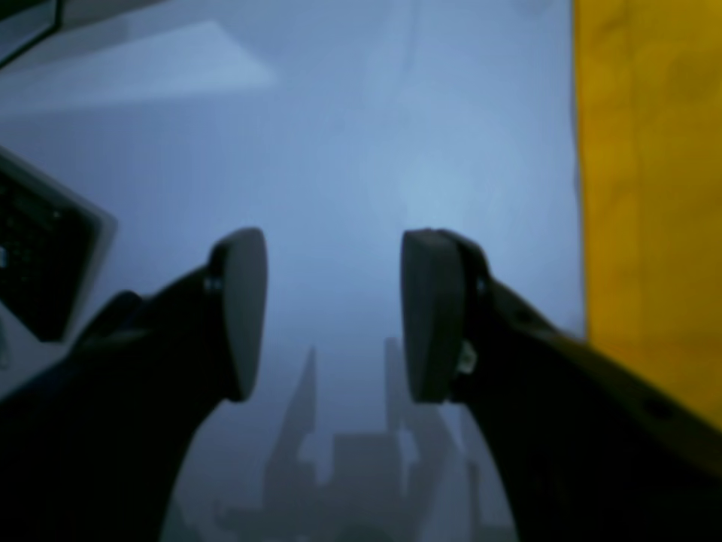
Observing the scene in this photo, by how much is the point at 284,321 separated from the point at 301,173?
102 mm

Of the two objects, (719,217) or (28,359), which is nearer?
(719,217)

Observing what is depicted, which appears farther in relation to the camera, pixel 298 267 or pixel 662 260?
pixel 298 267

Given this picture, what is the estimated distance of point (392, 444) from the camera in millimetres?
235

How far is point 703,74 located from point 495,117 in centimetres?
8.6

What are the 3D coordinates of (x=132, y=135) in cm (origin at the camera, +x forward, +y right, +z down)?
(36.6, -21.0, -12.5)

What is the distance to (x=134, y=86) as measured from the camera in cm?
37.0

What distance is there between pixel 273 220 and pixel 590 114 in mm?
197

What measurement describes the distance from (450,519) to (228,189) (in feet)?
0.86

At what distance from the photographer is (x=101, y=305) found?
1.205ft

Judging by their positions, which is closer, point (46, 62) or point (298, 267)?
point (298, 267)

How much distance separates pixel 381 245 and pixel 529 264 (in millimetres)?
83

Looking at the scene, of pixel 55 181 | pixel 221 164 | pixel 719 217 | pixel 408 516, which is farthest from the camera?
pixel 55 181

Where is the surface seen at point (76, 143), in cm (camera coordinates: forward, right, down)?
(40.4, -29.1, -13.0)

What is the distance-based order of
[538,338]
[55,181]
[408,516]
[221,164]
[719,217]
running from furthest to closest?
[55,181], [221,164], [408,516], [719,217], [538,338]

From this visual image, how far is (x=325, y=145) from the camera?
0.27 meters

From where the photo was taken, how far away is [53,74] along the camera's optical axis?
43.7 cm

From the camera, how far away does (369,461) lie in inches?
9.48

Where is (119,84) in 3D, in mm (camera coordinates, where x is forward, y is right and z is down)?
(381, -232, -178)

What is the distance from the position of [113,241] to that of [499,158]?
0.33 meters

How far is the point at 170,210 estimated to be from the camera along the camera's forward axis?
337mm

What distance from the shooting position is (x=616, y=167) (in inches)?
7.56

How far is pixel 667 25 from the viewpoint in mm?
187
